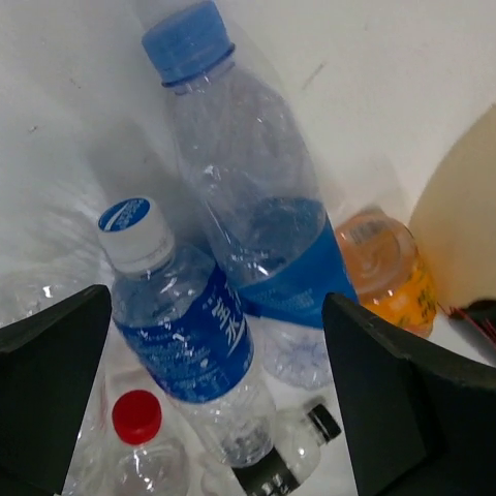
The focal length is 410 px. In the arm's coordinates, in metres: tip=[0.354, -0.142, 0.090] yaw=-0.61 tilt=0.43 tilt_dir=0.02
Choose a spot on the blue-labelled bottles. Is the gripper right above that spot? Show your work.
Blue-labelled bottles: pixel (215, 413)
Spot straight below the gripper: (164, 192)
Error right in the picture ≈ 0.006 m
Error up in the picture ≈ -0.119 m
Picture right, in the arm's axes = (cos(yaw), sin(yaw)) = (cos(-0.61), sin(-0.61)) = (0.820, -0.573)
Picture up, in the arm's axes = (-sin(yaw), cos(yaw)) = (0.573, 0.820)
Move = error right · picture right + error up · picture up = 0.006 · (0.820, -0.573) + (-0.119) · (0.573, 0.820) = (-0.063, -0.101) m
New position = tip + move = (0.354, -0.142) + (-0.063, -0.101) = (0.291, -0.243) m
Distance to move = √((-0.063)² + (-0.101)²) = 0.119 m
Lined up (within 0.02 m)? 0.119 ≥ 0.02, so no
